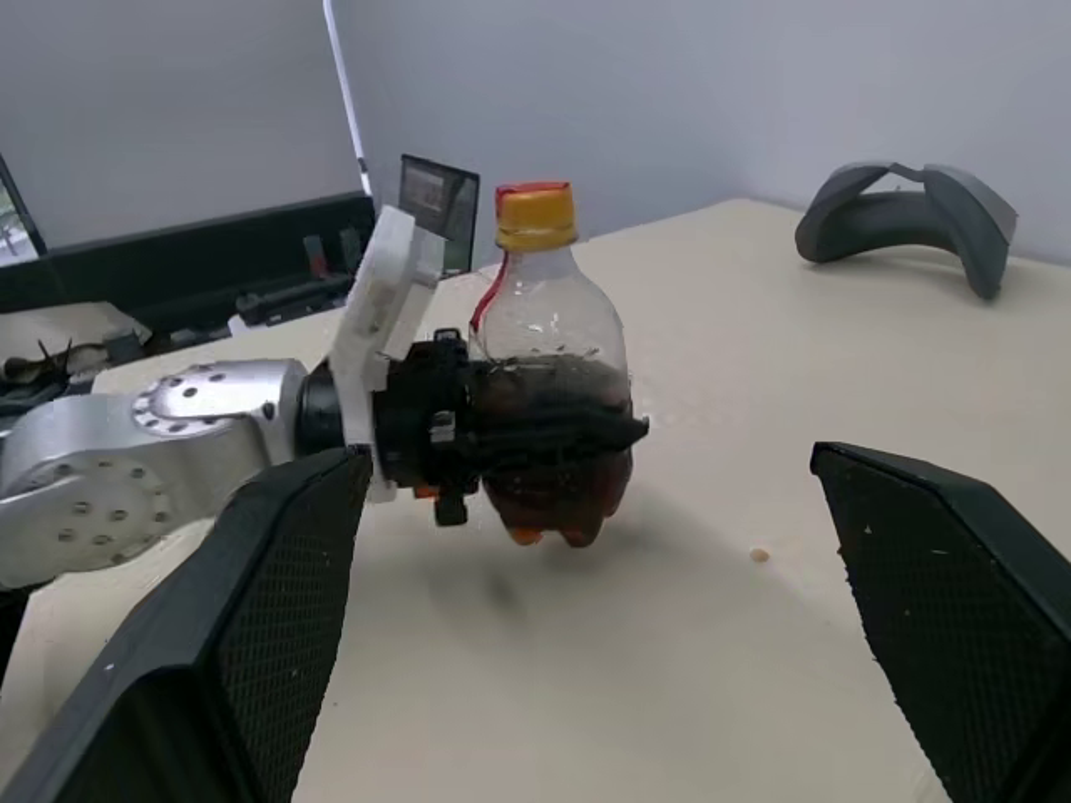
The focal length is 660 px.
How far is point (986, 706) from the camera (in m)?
0.07
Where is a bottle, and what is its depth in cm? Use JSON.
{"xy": [544, 322], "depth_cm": 27.0}
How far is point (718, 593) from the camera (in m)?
0.31
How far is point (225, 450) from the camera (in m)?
0.25
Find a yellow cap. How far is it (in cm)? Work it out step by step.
Position in the image: (538, 218)
Edges: (497, 220), (572, 214)
Size in pixels = sqrt((572 - 497)**2 + (220 - 214)**2) = 75 px
Real size ~ 3.0 cm
Depth = focal length * real size / size in pixels = 660 * 3.0 / 75 = 26.4 cm
